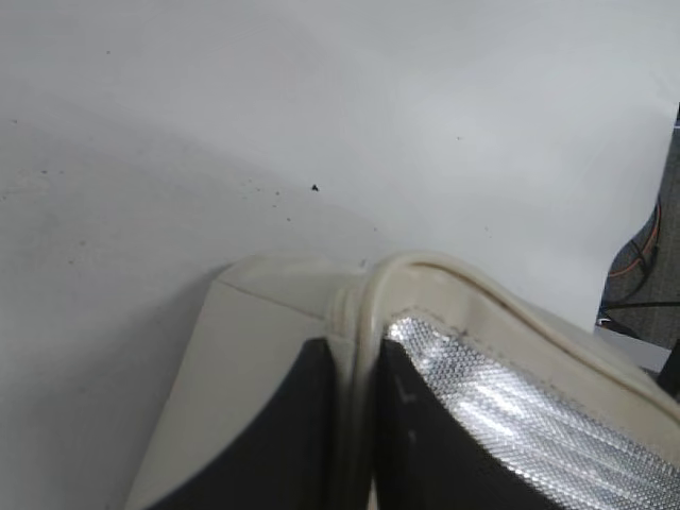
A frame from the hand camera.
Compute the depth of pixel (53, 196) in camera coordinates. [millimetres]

Roughly 223 mm.

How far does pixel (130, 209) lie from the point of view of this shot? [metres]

Roughly 0.234 m.

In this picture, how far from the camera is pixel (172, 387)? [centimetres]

Roughly 23.2 cm.

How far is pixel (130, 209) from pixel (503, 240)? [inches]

Roughly 7.9 in.

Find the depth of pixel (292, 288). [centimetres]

Roughly 23.8 cm.

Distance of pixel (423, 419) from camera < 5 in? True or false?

True.

